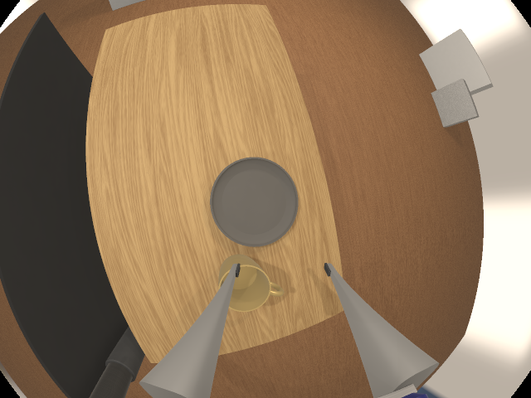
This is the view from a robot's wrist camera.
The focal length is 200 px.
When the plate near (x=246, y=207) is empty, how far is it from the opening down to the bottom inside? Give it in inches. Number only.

0.4

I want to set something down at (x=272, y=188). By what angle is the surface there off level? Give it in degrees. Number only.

0

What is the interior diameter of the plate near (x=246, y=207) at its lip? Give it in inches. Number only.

6.6

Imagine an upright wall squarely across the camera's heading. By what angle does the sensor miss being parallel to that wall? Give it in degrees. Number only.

76

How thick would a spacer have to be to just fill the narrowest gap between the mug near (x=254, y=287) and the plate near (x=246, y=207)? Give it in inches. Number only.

0.7

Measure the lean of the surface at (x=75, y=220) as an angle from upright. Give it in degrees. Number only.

0

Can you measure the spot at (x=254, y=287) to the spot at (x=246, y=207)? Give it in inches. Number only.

6.2

